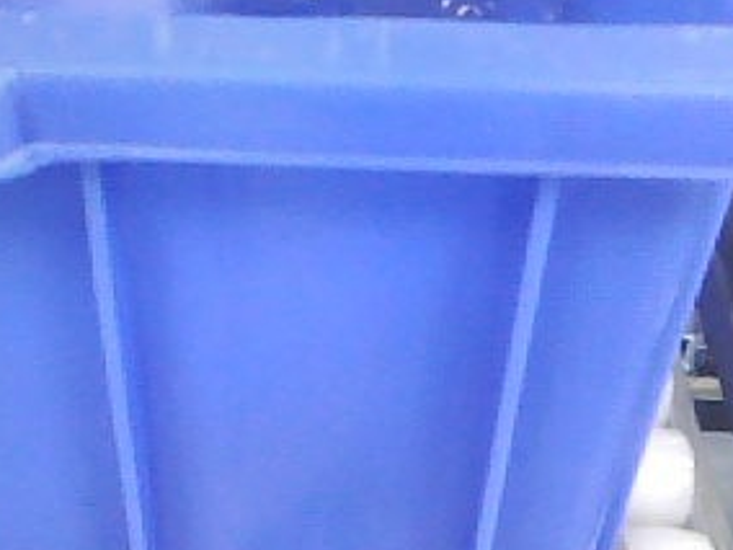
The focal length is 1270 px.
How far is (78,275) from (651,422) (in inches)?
4.31

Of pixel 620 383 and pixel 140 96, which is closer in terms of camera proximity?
pixel 140 96

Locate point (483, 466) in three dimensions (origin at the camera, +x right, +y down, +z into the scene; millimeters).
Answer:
(22, 36, 242)

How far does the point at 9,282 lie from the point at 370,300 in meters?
0.061

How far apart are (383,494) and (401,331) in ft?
0.143

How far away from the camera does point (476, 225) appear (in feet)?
0.666

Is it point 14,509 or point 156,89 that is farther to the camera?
point 14,509

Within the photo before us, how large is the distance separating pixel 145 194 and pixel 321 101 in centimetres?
3.9

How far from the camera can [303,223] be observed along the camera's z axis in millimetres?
203

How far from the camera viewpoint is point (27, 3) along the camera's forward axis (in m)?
0.536

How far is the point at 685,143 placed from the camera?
17.7 cm

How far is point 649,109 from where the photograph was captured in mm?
175

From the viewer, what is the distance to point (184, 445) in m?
0.240

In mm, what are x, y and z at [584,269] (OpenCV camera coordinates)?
(35, -1, 210)

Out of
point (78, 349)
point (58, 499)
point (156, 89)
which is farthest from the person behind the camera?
point (58, 499)

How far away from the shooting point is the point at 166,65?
0.173 m

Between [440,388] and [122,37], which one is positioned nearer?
[122,37]

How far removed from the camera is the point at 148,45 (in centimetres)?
17.6

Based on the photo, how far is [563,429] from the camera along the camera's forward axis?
0.237 metres

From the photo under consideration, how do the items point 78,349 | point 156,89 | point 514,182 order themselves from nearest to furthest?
point 156,89
point 514,182
point 78,349

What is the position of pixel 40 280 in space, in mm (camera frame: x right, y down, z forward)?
(-54, 1, 207)

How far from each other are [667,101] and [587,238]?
0.115 feet

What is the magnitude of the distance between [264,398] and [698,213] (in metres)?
0.081
